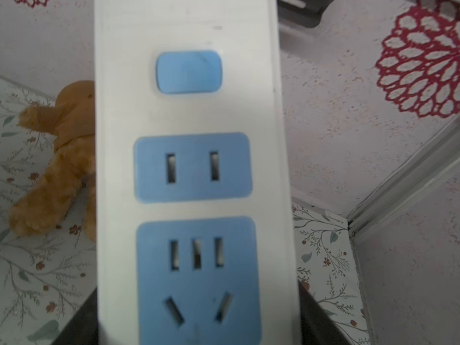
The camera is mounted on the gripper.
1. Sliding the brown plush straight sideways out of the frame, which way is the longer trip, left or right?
Right
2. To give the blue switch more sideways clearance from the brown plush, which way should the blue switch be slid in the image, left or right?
Right
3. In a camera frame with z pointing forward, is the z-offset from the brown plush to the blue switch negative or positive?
Negative
